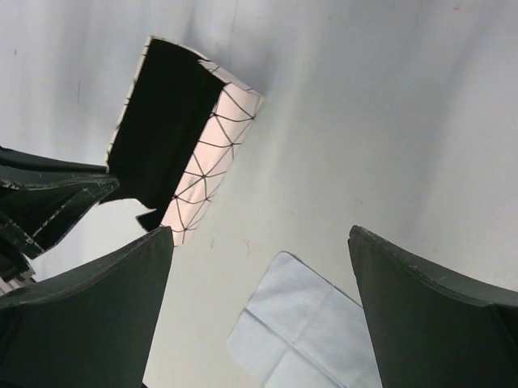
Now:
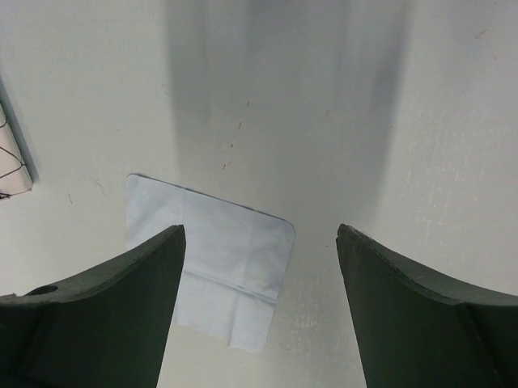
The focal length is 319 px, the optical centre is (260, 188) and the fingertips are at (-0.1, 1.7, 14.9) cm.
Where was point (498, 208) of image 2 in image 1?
out of view
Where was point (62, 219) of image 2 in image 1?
[195, 255]
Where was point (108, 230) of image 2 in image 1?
[236, 284]
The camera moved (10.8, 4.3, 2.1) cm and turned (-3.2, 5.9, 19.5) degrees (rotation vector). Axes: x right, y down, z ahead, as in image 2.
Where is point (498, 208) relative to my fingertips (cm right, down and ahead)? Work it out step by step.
Match in image 1: out of view, so can't triangulate
Depth: about 17.3 cm
Right of the camera: about 13.3 cm
Down from the camera: about 1.2 cm
Offset = (right, down, depth) - fingertips = (13.3, 1.2, 17.3) - (-0.1, 1.7, 14.9) = (13.4, -0.5, 2.4) cm
Would the fingertips close on that exact spot? no
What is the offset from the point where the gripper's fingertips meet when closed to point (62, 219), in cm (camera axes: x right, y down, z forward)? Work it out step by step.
Match in image 1: (195, 255)
Lens distortion: small
With the camera's turn undone = (195, 255) rotated by (3.2, -5.9, -19.5) degrees = (185, 262)
Disparity in x = 185 - 62 = 123 px
Pixels from centre = 185 - 260 = -75 px
Depth = (focal length * move right - pixels from centre * move ahead) / disparity = (319 * 10.8 - (-75) * 2.1) / 123 = (3445.2 - (-157.5)) / 123 = 3602.7 / 123 = 29.3 cm
Right of the camera: about -18.3 cm
Down from the camera: about 3.0 cm
Offset = (right, down, depth) - fingertips = (-18.3, 3.0, 29.3) - (-0.1, 1.7, 14.9) = (-18.2, 1.3, 14.4) cm
Would the fingertips close on that exact spot? no
